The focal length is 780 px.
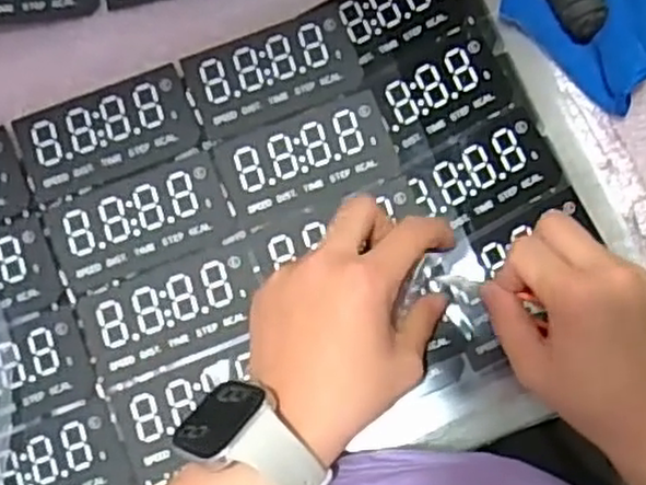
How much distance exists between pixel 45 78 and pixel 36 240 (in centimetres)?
8.9

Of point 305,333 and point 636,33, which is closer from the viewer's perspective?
point 305,333

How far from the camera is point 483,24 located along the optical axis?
43.1 cm

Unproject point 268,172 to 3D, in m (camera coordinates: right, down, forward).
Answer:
(-0.027, -0.037, 0.436)

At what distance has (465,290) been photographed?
41.4 centimetres

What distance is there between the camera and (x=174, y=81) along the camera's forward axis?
1.468 ft

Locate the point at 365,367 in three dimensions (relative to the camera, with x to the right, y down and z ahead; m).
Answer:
(0.020, 0.056, 0.346)

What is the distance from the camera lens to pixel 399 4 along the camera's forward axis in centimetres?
44.0

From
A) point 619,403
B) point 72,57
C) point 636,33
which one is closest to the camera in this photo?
point 619,403

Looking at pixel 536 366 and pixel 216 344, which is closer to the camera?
pixel 536 366

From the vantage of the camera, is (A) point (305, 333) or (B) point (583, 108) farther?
(B) point (583, 108)

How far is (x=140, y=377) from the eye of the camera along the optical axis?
0.425 m

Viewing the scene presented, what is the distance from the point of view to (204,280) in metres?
0.431

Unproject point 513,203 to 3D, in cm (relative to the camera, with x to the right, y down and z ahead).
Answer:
(10.6, -2.2, 41.8)

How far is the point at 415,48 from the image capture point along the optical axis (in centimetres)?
43.6

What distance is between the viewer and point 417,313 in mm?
387

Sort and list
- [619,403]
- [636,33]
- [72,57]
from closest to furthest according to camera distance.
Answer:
1. [619,403]
2. [636,33]
3. [72,57]

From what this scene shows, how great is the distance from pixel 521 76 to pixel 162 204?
8.19 inches

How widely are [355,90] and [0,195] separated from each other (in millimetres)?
196

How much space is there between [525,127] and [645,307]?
12.9 cm

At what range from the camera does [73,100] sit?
1.487 feet

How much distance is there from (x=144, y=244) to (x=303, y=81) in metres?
0.122
